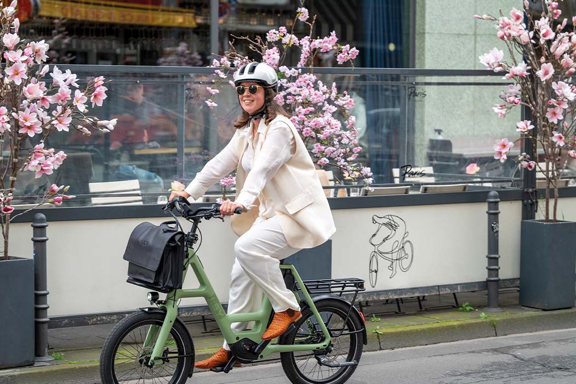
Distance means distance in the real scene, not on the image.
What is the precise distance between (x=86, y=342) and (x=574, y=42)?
4964 millimetres

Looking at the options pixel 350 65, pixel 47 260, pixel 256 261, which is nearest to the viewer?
pixel 256 261

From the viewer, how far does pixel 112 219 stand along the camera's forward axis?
11318 millimetres

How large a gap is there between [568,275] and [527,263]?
380mm

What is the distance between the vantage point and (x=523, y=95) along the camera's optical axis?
13624mm

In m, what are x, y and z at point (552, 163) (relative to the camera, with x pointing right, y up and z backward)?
(2.38, 0.26, -13.57)

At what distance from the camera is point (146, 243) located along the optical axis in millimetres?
8507

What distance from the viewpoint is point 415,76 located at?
536 inches

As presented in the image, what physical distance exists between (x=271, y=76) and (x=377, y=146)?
453cm

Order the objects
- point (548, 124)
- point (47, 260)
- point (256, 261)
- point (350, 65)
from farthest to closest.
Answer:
point (350, 65) > point (548, 124) > point (47, 260) > point (256, 261)

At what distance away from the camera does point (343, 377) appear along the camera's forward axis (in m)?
9.82

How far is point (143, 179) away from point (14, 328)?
232cm

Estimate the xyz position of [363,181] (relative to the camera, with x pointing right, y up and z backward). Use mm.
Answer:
(652, 89, -13011)

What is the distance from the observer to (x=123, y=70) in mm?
11539

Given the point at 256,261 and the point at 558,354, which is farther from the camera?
the point at 558,354

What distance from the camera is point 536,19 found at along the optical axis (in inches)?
917

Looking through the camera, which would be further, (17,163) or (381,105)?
(381,105)

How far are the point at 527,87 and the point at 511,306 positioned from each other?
204 cm

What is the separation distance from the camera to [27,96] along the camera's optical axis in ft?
32.0

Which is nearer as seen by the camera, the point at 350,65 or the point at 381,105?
the point at 381,105

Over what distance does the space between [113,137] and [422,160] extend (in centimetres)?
343

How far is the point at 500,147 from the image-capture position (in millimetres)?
13330

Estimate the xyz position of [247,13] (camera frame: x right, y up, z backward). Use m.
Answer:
(-0.54, 2.39, -20.23)
